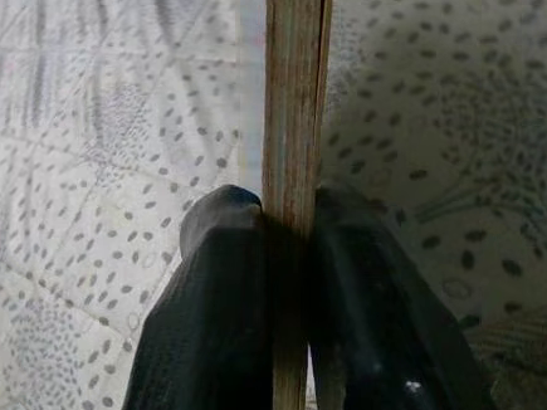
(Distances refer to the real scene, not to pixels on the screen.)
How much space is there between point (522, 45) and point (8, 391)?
14.60 inches

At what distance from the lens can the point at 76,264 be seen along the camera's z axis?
348 mm

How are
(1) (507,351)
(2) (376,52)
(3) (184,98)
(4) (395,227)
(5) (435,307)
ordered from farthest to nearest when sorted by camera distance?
(3) (184,98) → (2) (376,52) → (4) (395,227) → (1) (507,351) → (5) (435,307)

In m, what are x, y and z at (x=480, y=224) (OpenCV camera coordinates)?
(0.095, 0.009, 0.240)

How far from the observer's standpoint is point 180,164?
343 millimetres

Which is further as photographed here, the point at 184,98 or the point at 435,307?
the point at 184,98

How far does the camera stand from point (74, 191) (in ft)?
1.254

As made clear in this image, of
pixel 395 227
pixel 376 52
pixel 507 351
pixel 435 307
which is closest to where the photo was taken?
pixel 435 307

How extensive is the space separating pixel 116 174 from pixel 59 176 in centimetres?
6.4

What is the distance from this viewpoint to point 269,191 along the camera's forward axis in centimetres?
8.1

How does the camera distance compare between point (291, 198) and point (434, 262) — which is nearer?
point (291, 198)

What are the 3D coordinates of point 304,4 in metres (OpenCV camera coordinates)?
(0.004, -0.028, 0.071)

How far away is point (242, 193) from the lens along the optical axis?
0.092 meters

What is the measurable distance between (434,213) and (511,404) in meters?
0.088

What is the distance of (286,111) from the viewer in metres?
0.077

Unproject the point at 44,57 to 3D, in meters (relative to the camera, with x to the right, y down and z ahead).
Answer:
(-0.234, -0.151, 0.498)

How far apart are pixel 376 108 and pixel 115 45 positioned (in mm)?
269

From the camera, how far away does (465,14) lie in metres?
0.293

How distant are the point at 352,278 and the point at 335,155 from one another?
8.92 inches

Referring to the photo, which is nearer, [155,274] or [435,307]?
[435,307]

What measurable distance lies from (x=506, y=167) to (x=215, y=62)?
0.217m

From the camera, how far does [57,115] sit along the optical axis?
0.440m

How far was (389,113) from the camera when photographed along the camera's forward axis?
286 millimetres
